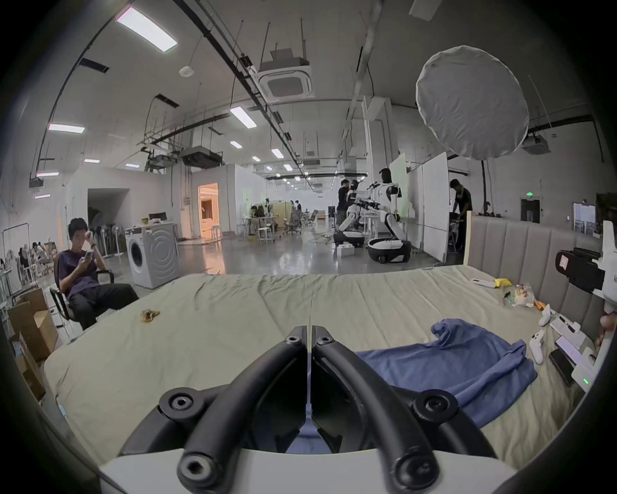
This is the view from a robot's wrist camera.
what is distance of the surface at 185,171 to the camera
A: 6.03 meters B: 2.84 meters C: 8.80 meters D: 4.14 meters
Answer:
A: 6.03 meters
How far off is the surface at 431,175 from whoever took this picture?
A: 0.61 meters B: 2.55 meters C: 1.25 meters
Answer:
B: 2.55 meters
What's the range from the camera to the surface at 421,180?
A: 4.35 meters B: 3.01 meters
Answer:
B: 3.01 meters
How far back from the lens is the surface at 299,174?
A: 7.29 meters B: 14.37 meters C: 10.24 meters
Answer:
A: 7.29 meters
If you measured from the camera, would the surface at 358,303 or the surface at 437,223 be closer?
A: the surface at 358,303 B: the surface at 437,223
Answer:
A: the surface at 358,303
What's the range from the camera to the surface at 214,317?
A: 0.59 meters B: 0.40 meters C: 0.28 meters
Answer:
A: 0.59 meters
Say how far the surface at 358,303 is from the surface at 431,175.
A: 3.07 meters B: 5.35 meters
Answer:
A: 3.07 meters
